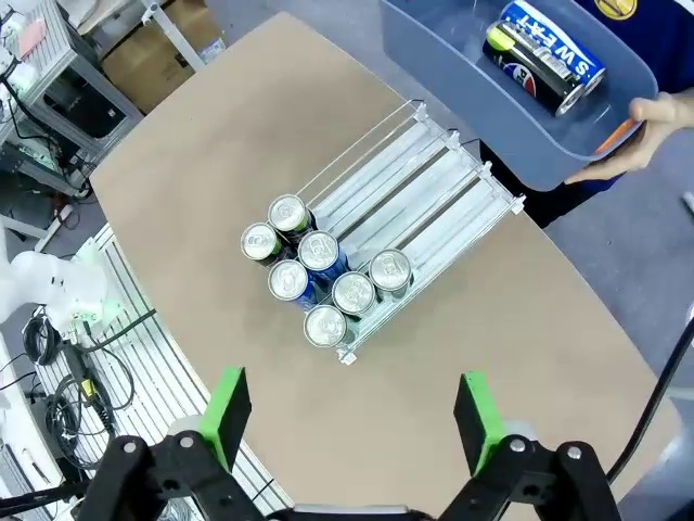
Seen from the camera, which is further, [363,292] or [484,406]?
[363,292]

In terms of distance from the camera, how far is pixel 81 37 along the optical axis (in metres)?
1.42

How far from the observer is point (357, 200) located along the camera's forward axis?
0.63 meters

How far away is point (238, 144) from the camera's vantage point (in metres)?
0.70

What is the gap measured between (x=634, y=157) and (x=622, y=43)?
13.0cm

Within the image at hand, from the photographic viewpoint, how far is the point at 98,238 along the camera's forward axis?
0.88 m

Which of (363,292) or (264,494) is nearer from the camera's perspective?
(363,292)

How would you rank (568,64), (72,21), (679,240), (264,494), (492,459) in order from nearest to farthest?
(492,459)
(568,64)
(264,494)
(72,21)
(679,240)

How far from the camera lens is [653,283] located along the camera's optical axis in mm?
1345

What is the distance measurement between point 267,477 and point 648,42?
95.7cm

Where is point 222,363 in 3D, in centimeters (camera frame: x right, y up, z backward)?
(-20.7, -15.8, -62.4)

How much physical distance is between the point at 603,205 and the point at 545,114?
1.42 meters

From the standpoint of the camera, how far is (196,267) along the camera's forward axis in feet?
2.18

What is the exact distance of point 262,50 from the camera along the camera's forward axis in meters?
0.74

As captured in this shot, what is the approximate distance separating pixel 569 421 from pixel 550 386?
0.235ft

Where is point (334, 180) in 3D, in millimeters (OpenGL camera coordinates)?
(-19, 150, -654)

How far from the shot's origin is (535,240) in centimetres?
58.4

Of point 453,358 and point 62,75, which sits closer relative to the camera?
point 453,358

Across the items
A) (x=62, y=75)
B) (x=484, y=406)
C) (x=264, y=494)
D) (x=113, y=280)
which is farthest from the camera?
(x=62, y=75)

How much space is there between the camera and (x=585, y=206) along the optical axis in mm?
1457

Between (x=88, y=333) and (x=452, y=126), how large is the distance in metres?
1.56

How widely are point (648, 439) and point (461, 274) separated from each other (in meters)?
0.47

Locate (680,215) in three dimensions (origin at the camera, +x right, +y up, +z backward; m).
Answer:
(1.601, 0.257, -1.361)
